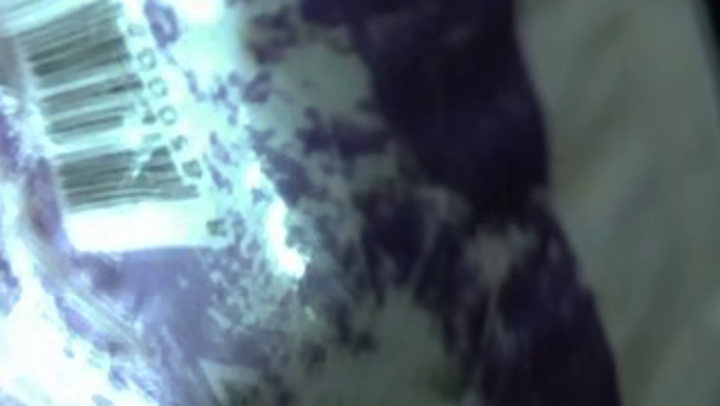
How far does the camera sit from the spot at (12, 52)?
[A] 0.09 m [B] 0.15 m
A
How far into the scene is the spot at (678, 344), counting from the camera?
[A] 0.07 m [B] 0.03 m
A
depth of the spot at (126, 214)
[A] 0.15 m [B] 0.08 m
B
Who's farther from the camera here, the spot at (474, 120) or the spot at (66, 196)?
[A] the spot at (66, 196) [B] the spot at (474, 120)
A
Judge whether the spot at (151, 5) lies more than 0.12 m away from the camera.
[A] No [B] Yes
A
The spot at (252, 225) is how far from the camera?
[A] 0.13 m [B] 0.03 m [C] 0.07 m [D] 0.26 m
C
